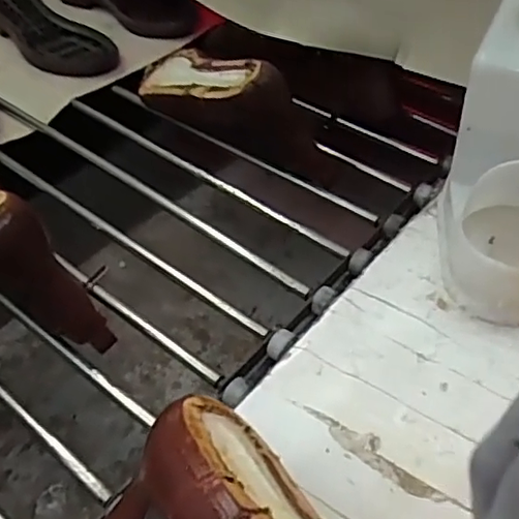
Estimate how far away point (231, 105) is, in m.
0.636
